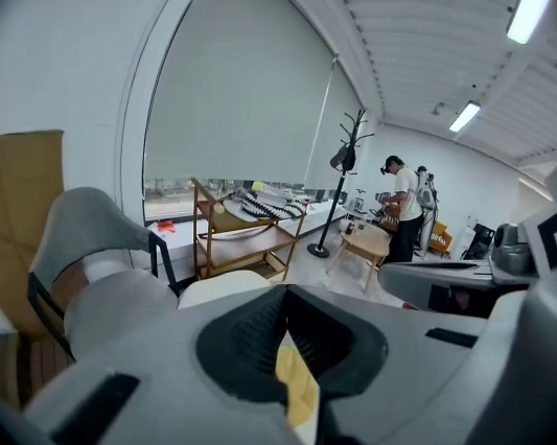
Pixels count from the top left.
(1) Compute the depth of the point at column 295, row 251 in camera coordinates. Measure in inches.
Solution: The point at column 295, row 251 sits about 75 inches away.
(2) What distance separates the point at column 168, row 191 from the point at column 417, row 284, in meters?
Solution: 1.35 meters or so.
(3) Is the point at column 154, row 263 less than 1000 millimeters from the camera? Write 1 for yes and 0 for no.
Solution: 1
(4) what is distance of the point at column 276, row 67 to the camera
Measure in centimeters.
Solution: It's about 99 centimeters away.
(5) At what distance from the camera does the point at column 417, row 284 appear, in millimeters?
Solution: Its depth is about 92 millimeters.
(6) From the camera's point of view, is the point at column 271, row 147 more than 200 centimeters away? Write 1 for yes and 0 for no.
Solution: 0
